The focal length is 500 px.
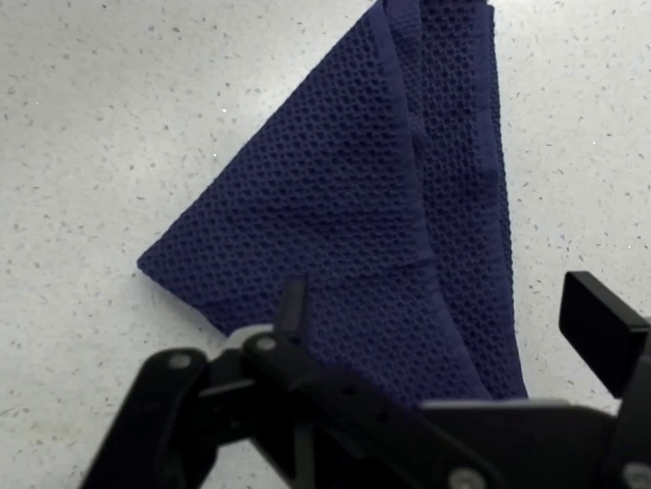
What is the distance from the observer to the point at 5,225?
0.244 metres

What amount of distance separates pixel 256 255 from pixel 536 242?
0.510 ft

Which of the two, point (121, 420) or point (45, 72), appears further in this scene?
point (45, 72)

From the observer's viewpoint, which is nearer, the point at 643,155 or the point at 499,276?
the point at 499,276

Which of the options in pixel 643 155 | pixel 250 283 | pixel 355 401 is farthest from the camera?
pixel 643 155

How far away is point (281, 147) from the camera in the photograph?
0.228m

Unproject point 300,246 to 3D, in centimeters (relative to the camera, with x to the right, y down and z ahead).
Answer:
(-1.2, 0.1, 23.1)

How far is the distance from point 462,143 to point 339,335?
10.9 cm

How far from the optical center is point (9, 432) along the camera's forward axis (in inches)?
9.46

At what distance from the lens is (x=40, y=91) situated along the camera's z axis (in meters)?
0.248

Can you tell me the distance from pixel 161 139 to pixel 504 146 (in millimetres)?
183

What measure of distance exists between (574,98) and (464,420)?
0.248 metres

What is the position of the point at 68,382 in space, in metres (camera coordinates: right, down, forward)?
(-0.123, 0.066, 0.244)

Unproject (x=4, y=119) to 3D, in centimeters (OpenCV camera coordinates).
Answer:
(-15.5, -6.1, 24.6)

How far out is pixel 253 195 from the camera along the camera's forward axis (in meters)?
0.228

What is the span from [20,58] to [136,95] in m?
0.057

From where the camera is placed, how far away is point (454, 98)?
24.1cm

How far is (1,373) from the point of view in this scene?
24.1 centimetres

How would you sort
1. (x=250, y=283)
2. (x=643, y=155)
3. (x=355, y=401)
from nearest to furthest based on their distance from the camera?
1. (x=355, y=401)
2. (x=250, y=283)
3. (x=643, y=155)

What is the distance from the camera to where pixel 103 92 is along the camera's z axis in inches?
9.89

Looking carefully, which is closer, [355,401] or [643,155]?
[355,401]

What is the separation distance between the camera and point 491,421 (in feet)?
0.299
